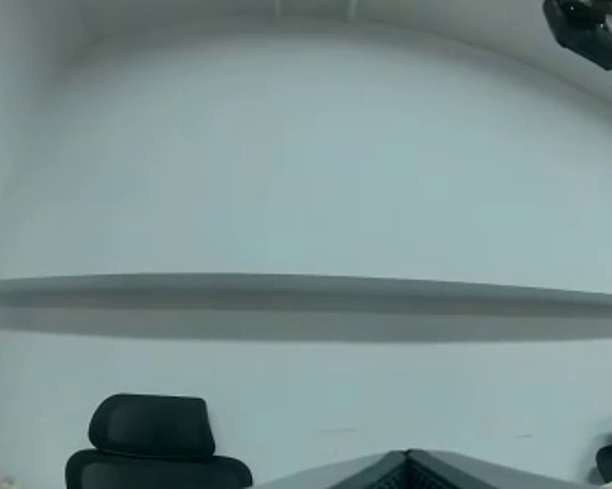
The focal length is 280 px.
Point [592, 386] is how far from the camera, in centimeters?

59.9 centimeters

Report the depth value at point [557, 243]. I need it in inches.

29.4 inches

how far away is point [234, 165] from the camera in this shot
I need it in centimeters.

95.0 centimeters

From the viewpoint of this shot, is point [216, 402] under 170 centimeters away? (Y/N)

Y

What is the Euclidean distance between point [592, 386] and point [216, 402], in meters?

1.358 meters

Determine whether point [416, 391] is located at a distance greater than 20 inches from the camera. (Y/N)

Y

